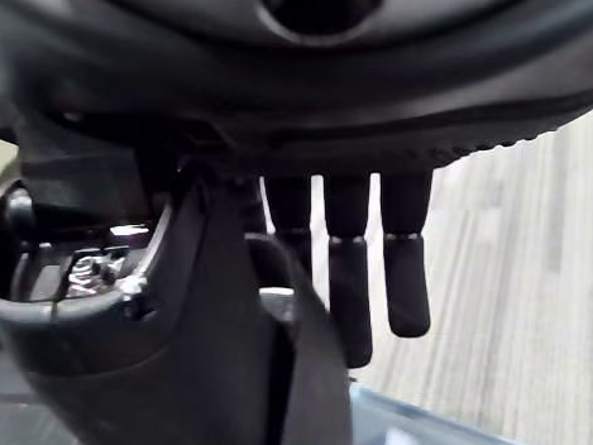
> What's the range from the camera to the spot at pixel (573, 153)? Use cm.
76.8
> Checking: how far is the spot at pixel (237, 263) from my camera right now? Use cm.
7.0
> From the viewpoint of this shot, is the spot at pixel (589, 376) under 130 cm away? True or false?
true
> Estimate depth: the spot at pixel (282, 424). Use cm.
7.8
